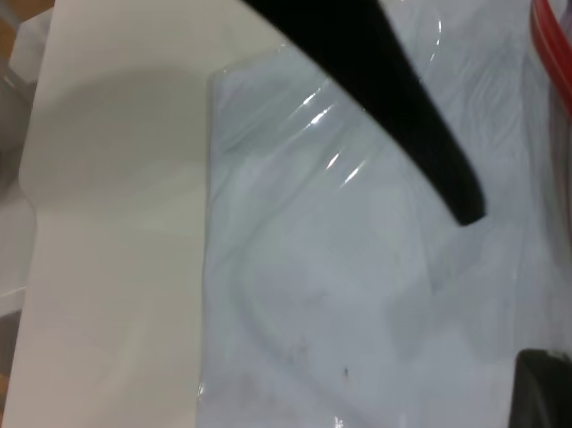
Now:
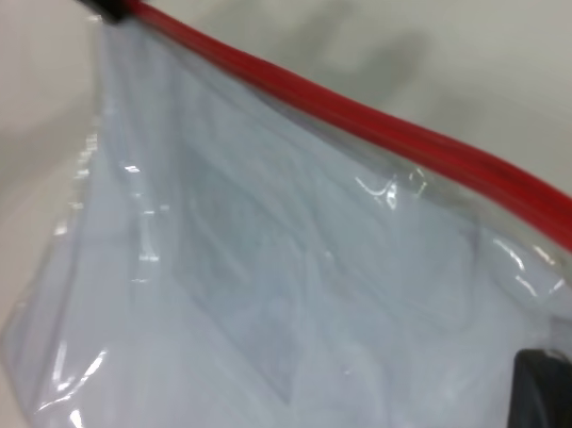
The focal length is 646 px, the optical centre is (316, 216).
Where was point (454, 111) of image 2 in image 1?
out of view
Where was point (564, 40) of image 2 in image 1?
out of view
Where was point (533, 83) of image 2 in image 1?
out of view
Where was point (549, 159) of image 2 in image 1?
out of view
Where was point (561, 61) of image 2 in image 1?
out of view
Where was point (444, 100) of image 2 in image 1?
out of view
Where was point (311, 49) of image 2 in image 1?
out of view
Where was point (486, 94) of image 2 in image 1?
out of view
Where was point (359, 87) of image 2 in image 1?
out of view
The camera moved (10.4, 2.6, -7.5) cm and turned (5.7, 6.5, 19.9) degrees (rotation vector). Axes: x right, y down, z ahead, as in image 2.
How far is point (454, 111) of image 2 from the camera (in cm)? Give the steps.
Match in image 1: out of view, so can't triangulate
Depth ≈ 27.6 cm
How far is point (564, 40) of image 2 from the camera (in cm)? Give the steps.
Match in image 1: out of view, so can't triangulate
Depth ≈ 26.7 cm
